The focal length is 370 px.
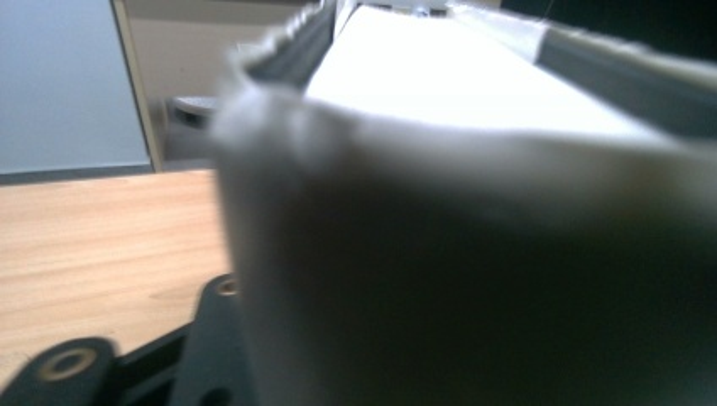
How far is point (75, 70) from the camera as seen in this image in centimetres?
110.3

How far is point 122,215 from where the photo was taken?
13.13 inches

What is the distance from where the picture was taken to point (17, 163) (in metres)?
1.186

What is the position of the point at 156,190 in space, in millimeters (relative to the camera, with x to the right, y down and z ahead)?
(-206, -13, 372)

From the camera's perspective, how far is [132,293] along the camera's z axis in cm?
26.5

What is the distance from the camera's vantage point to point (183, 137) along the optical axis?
1.687 m

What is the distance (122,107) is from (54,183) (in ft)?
3.380

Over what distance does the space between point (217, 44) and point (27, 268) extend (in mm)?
1175

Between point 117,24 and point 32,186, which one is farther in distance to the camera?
point 117,24

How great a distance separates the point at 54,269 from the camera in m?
0.273

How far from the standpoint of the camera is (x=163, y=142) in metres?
1.560

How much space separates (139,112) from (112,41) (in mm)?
236

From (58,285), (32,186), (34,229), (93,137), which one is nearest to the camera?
(58,285)

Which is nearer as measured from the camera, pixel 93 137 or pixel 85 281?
pixel 85 281

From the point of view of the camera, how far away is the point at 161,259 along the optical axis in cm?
29.5

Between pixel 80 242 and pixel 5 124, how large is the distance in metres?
1.207

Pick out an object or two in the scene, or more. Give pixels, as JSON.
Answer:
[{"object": "book", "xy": [474, 212]}]

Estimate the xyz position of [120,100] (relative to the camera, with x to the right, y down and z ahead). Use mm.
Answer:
(-786, -340, 1204)
